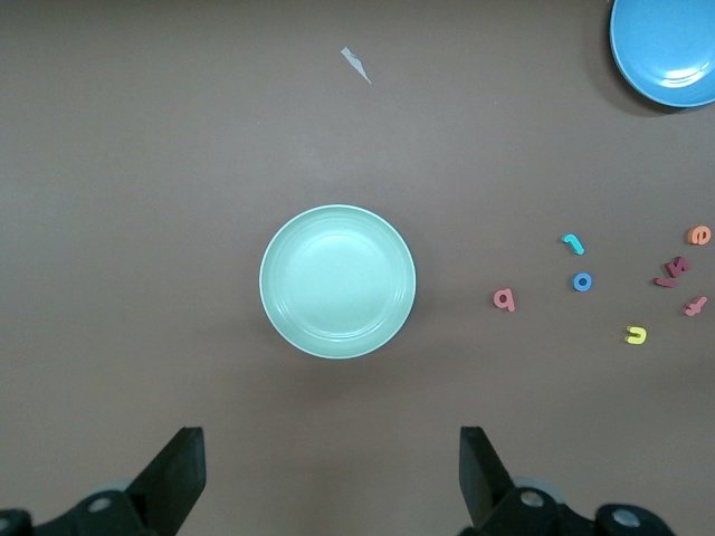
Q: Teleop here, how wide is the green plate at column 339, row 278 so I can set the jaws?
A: ~0.197 m
